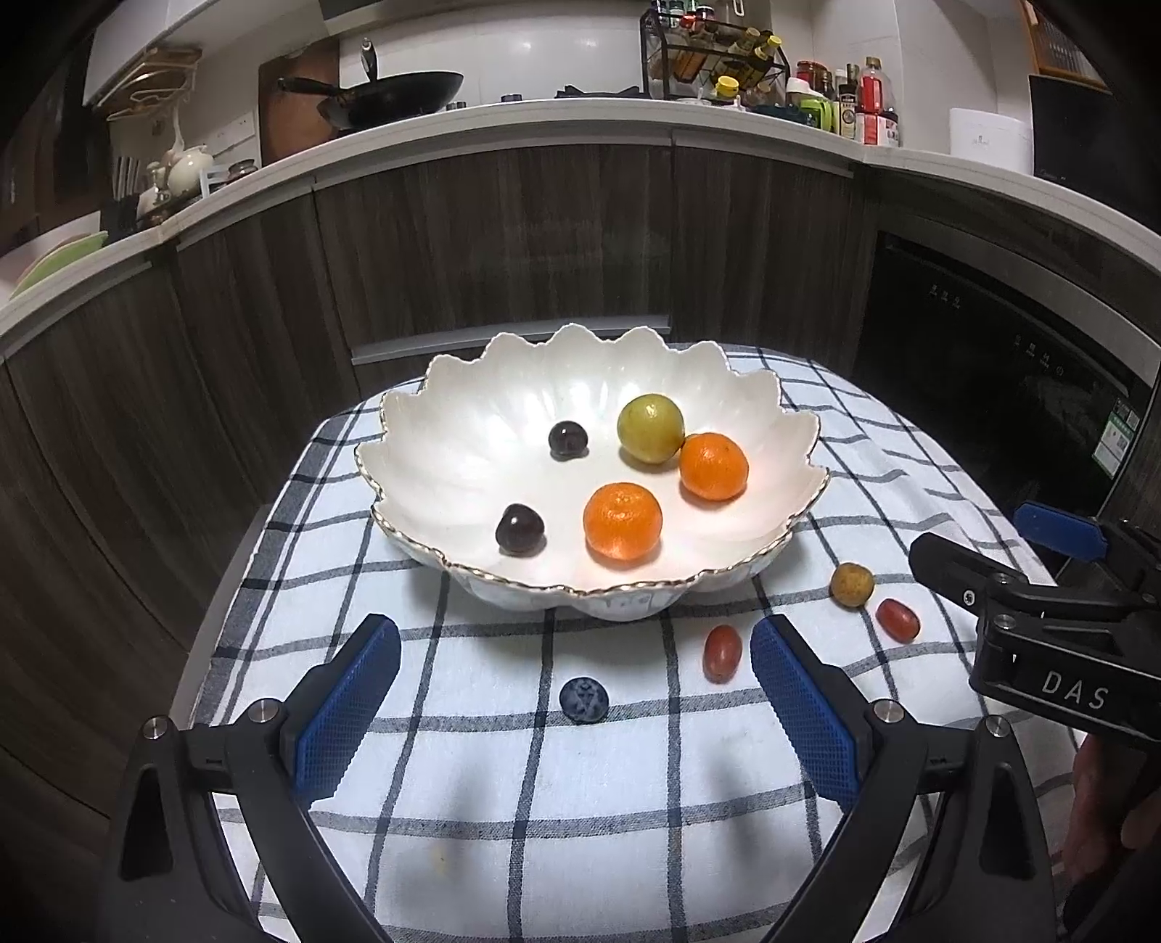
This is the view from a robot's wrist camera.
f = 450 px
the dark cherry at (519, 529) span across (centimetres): 2.8
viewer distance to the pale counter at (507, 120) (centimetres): 48.4
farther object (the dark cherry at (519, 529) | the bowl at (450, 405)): bowl
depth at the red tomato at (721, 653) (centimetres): 19.5
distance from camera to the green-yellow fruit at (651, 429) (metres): 0.296
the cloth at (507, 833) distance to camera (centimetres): 14.3
